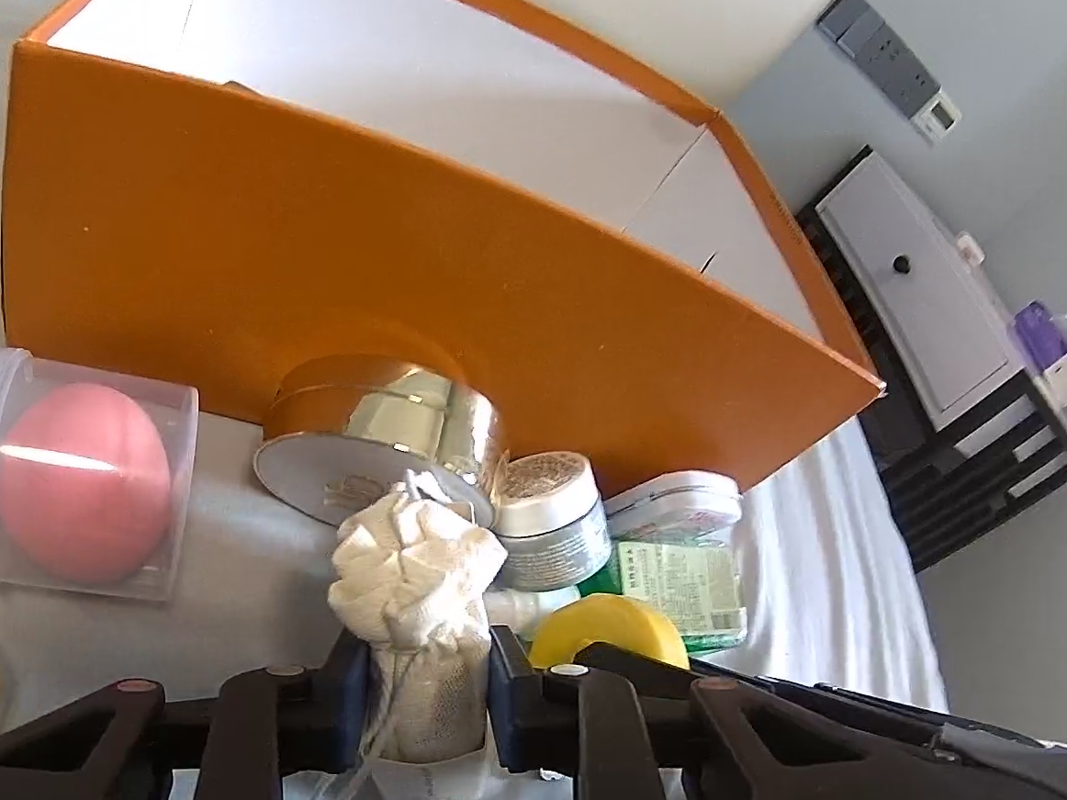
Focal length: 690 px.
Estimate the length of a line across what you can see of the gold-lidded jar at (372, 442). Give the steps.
Physical span ≈ 6.7 cm
Edges: (263, 423), (499, 466)
Span in pixels = √((499 - 263)² + (466 - 423)²) = 240 px
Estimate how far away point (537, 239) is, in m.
0.16
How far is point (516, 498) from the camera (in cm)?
20.9
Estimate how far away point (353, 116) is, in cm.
33.1
